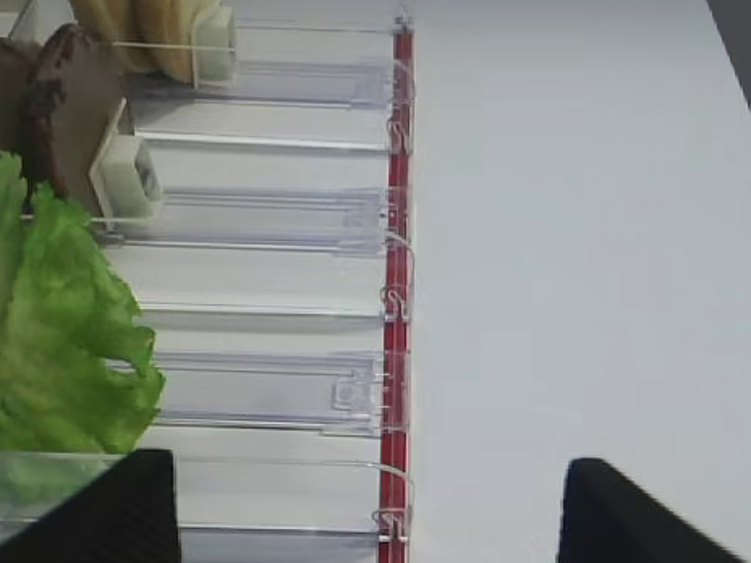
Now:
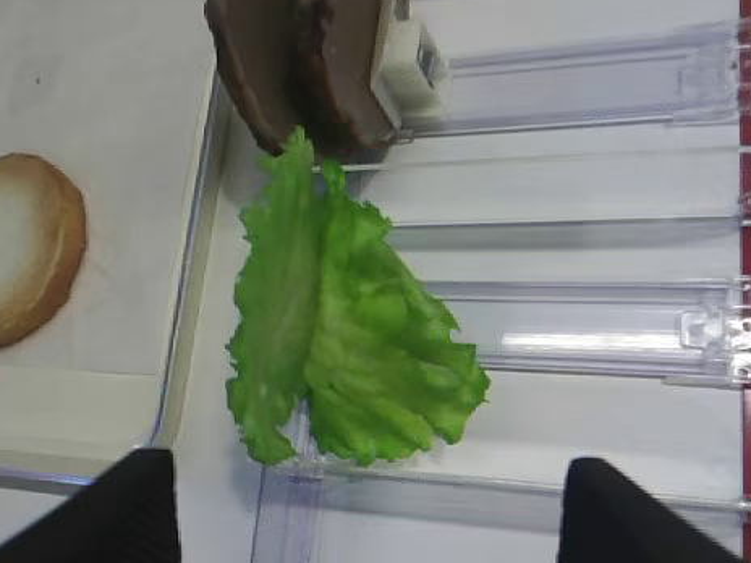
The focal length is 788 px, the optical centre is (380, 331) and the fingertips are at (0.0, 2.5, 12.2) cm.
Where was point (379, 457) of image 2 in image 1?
[39, 498]
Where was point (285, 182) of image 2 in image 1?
out of view
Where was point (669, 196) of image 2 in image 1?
[333, 300]
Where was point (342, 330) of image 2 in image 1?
[25, 334]
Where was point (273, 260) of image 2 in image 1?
out of view
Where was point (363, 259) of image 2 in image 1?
[58, 248]
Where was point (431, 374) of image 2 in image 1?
[109, 371]
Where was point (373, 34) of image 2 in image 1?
[98, 138]
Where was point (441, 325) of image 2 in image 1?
[125, 313]
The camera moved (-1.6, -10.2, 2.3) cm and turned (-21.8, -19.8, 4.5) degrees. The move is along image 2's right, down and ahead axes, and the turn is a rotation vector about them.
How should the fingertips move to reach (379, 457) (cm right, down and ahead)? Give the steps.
In image 1: (39, 498)
Lens distortion: small
Corrected for the turn = (39, 498) rotated by (21.8, 19.8, -4.5) degrees = (336, 204)
Shift in y = 204 - 457 = -253 px
Pixels from centre = 204 - 331 = -127 px
Depth = (focal length × move down - pixels from centre × move ahead) / shift = (788 × (-10.2) - (-127) × 2.3) / (-253) = (-8037.6 - (-292.1)) / (-253) = -7745.5 / (-253) = 30.6 cm
Right of the camera = (x - centre x) × depth / focal length = (379 - 380) × 30.6 / 788 = 0.0 cm
Down from the camera = (y - centre y) × depth / focal length = (457 - 331) × 30.6 / 788 = 4.9 cm
Offset = (right, down, depth) - fingertips = (0.0, 4.9, 30.6) - (0.0, 2.5, 12.2) = (0.0, 2.4, 18.4) cm
Between the fingers? no
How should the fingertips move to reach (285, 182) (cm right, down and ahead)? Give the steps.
In image 1: out of view, so can't triangulate
Depth by eye ≈ 23.7 cm
Right of the camera = (x - centre x) × depth / focal length = (285 - 380) × 23.7 / 788 = -2.9 cm
Down from the camera = (y - centre y) × depth / focal length = (182 - 331) × 23.7 / 788 = -4.5 cm
Offset = (right, down, depth) - fingertips = (-2.9, -4.5, 23.7) - (0.0, 2.5, 12.2) = (-2.9, -7.0, 11.5) cm
Between the fingers? no
